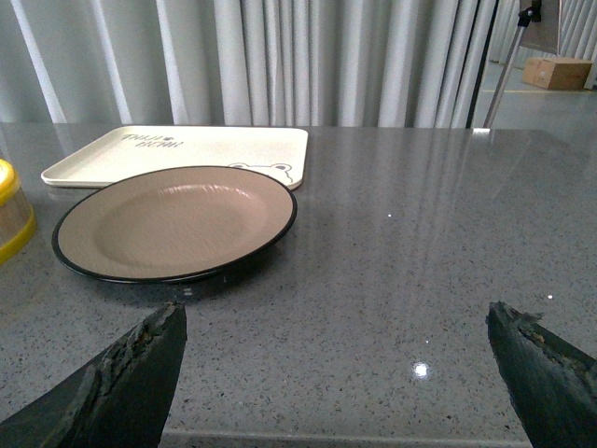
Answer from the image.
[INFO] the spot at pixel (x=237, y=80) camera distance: 759 mm
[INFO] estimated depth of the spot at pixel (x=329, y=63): 752 mm
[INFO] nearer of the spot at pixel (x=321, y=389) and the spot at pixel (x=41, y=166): the spot at pixel (x=321, y=389)
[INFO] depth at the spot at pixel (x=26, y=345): 282 mm
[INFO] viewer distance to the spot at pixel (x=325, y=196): 504 mm
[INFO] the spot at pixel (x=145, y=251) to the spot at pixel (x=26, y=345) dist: 115 mm
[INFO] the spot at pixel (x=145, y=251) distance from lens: 347 mm
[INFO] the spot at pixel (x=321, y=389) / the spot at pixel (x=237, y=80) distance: 671 mm
